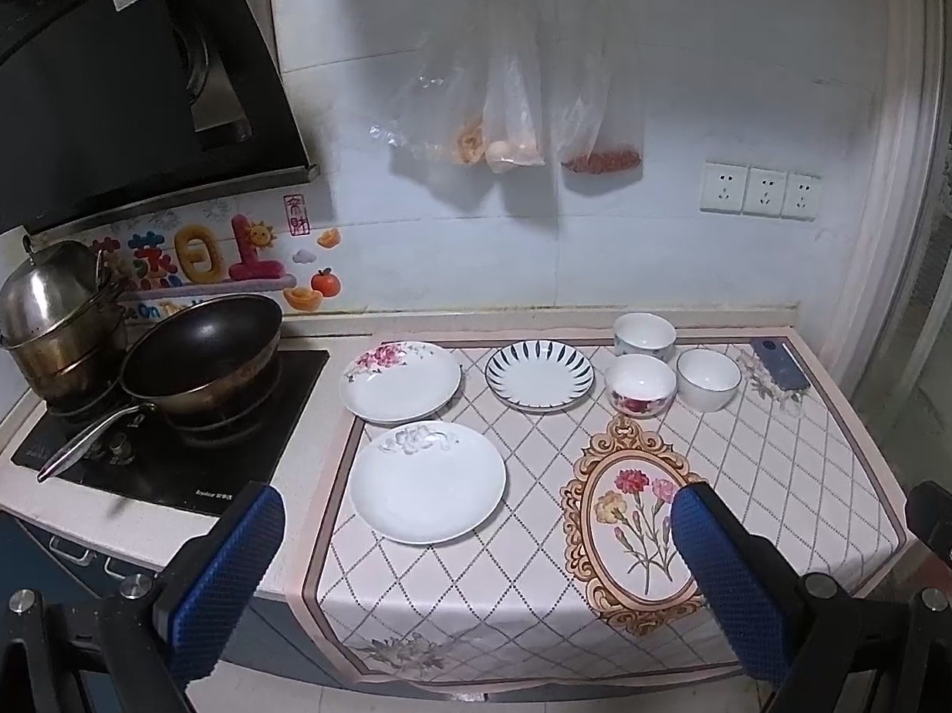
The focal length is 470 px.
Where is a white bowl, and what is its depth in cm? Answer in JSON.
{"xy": [710, 378], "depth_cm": 73.1}
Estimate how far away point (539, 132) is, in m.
0.633
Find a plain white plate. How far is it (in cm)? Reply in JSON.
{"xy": [427, 482], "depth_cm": 63.5}
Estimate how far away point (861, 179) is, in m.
0.652
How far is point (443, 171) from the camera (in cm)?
76.1
